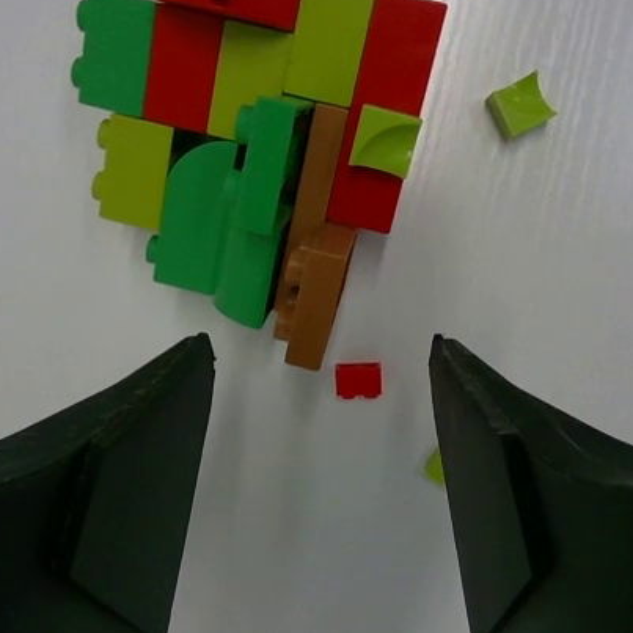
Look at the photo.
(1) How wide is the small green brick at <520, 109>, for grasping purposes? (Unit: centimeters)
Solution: about 1.7 cm
